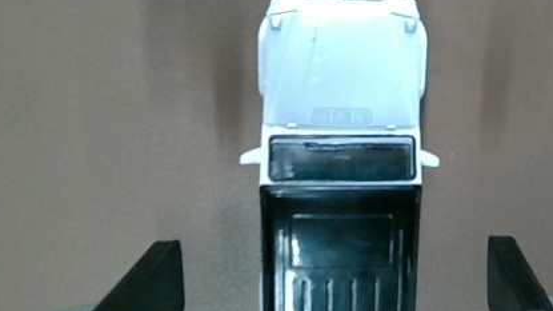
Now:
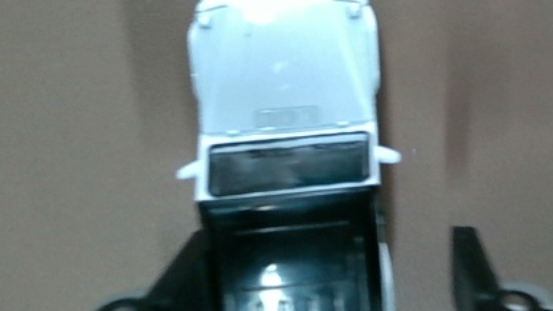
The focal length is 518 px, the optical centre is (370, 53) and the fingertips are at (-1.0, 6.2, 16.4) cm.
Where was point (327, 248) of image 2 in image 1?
[370, 238]
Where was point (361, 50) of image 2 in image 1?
[413, 61]
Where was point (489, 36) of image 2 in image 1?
[518, 40]
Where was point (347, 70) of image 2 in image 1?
[399, 78]
